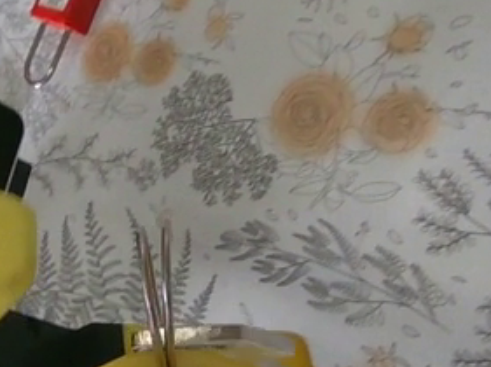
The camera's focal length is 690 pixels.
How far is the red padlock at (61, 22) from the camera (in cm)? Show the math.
Physical size ≈ 3.8 cm
Endpoints: (32, 10), (86, 32)
Size in pixels = sqrt((86 - 32)^2 + (32 - 10)^2) = 58 px
Depth = focal length * physical size / size in pixels = 690 * 3.8 / 58 = 45.2 cm
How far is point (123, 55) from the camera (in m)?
0.405
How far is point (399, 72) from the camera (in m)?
0.294
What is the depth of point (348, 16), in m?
0.317
